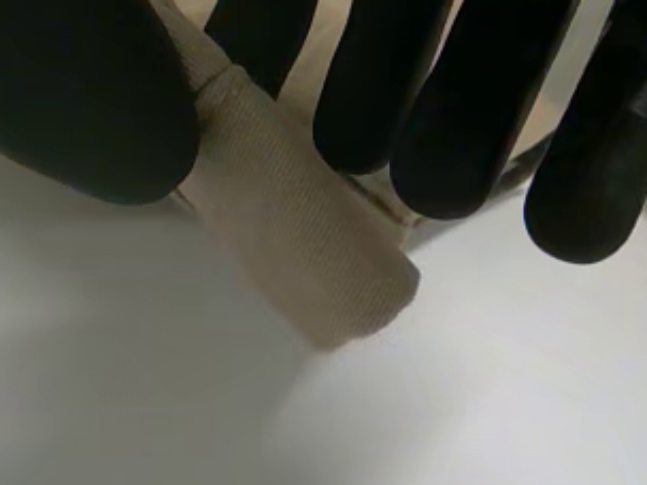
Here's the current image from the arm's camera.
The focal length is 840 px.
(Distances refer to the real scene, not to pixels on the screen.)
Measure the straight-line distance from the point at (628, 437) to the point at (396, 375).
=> ~0.138 meters
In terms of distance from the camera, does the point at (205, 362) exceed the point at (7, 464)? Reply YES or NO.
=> YES
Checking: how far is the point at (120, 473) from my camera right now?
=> ~0.283 meters
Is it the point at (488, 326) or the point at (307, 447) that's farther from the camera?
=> The point at (488, 326)
